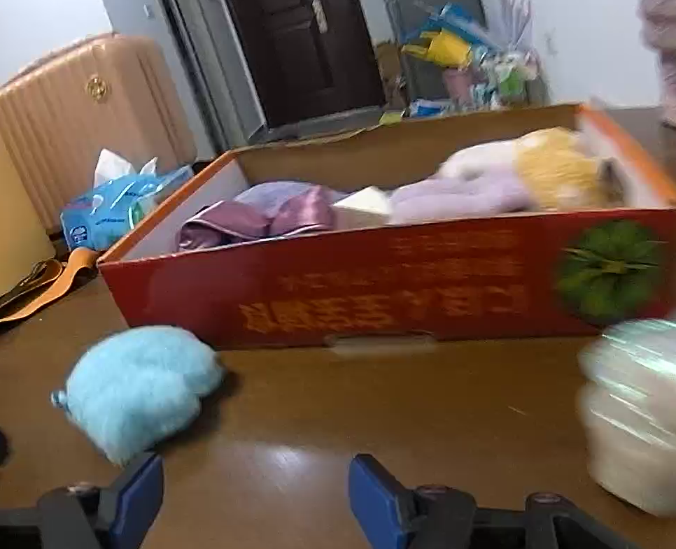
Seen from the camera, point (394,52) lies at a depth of 3.97 m.
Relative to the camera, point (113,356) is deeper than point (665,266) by 0.04 m.
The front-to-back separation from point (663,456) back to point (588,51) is 1.19 m.
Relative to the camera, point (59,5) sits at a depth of 2.31 m.
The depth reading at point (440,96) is 2.93 m.
